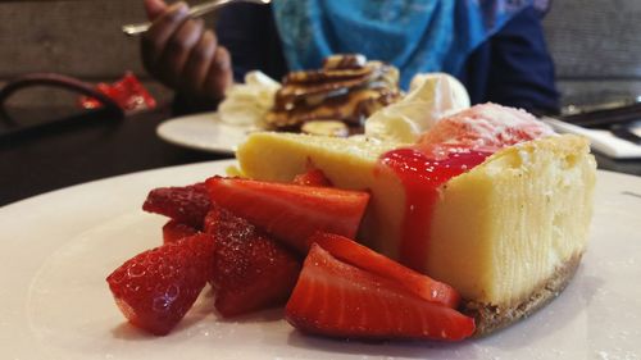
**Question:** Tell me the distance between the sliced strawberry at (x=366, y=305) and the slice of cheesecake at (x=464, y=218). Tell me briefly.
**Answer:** The distance is about 0.033 metres.

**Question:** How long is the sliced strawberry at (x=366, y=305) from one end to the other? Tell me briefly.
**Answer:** Best guess, 0.043 metres.

